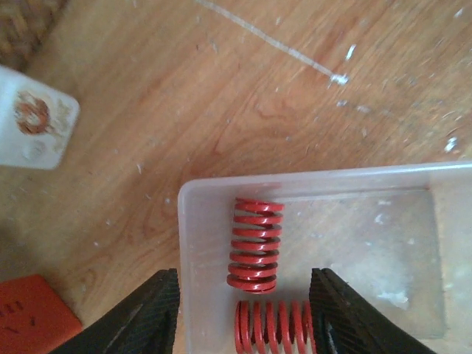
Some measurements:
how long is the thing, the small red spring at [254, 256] 5.0 centimetres
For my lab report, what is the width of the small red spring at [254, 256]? 2.7 centimetres
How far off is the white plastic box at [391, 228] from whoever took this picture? 17.8 centimetres
